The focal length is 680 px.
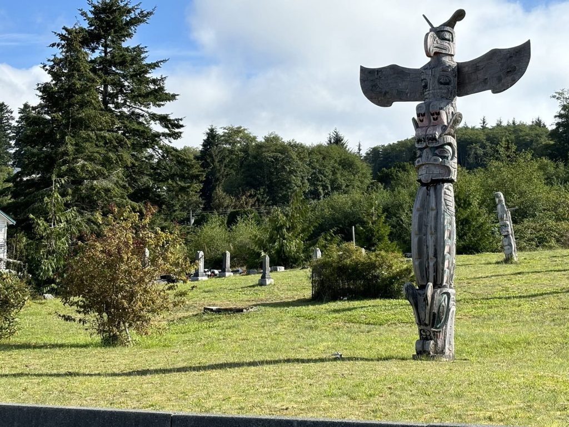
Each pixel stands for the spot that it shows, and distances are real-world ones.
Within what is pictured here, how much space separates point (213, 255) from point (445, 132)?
3232 cm

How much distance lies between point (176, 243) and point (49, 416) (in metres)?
8.62

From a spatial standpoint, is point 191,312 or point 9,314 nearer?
point 9,314

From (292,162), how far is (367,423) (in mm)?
56579

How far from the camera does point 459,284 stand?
2016 centimetres

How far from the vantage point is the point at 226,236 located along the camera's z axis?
42.7 meters

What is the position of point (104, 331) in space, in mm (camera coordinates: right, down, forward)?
(-3783, 2473, 14367)

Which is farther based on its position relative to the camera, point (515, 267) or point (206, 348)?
point (515, 267)

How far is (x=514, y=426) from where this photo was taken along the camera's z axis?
209 inches

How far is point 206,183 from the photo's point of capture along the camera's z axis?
64.5 meters

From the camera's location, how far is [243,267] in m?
37.5

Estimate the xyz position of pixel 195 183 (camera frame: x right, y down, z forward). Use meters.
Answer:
(-5.46, -1.87, 42.09)

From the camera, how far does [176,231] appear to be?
49.1 ft

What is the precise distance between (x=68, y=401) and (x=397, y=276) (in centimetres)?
1293

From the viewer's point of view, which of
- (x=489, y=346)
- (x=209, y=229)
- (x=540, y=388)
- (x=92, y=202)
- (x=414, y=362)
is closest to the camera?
(x=540, y=388)

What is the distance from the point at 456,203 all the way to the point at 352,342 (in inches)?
973

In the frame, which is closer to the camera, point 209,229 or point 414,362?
point 414,362

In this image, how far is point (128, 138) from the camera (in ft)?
130

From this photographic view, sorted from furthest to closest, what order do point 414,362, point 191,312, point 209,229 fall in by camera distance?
point 209,229 > point 191,312 > point 414,362

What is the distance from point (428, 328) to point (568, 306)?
6.77 meters

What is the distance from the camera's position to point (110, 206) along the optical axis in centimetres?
1553

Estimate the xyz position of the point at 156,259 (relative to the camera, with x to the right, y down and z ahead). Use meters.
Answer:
(-2.73, 0.98, 14.62)

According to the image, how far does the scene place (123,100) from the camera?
40438 mm
